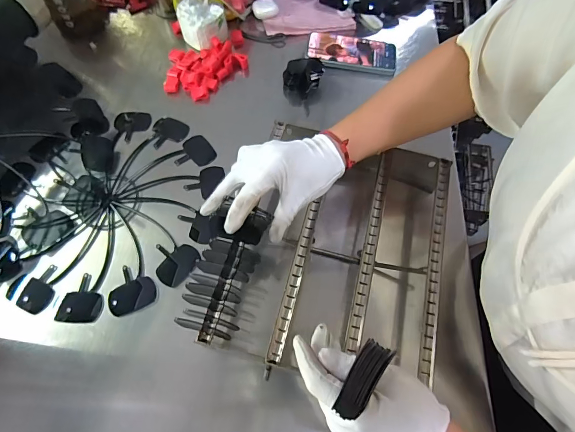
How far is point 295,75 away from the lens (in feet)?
1.84

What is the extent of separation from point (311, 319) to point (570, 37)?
0.39 metres

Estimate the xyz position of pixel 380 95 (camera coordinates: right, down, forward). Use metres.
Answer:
(0.107, -0.139, 0.401)

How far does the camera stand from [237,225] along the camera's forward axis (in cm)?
35.5

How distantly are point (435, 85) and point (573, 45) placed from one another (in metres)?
0.15

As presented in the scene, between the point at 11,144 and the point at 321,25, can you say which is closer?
the point at 11,144

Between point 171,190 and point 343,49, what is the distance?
0.39m

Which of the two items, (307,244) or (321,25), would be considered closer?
(307,244)

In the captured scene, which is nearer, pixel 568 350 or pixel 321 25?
pixel 568 350

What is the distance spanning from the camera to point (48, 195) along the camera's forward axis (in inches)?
19.63

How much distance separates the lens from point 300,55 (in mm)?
679

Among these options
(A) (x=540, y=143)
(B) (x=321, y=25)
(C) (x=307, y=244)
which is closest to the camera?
(A) (x=540, y=143)

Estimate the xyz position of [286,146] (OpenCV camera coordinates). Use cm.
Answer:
(-0.1, -7.5, 37.8)

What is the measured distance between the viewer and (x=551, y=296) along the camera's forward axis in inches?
10.00

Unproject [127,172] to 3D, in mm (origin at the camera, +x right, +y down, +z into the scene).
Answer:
(-241, -64, 522)

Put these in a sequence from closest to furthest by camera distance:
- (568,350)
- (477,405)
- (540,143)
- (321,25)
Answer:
1. (568,350)
2. (540,143)
3. (477,405)
4. (321,25)

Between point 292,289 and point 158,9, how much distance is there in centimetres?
62.9

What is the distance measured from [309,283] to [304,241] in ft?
0.36

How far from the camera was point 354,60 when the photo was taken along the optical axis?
2.022 feet

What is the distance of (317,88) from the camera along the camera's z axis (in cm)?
61.0

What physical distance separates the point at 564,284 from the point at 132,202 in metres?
0.49

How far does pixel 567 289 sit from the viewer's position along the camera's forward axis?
9.73 inches

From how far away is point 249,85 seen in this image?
626 millimetres
